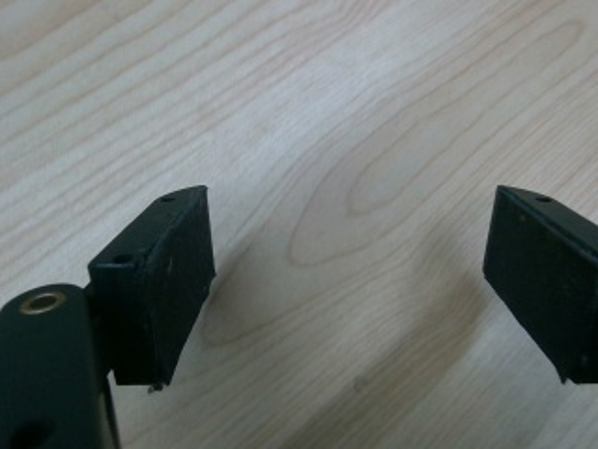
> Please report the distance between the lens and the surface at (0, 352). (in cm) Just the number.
5.8
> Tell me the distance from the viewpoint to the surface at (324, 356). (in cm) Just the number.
10.8
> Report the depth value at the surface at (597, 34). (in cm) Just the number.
13.7
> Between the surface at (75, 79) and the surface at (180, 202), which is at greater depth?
surface at (75, 79)
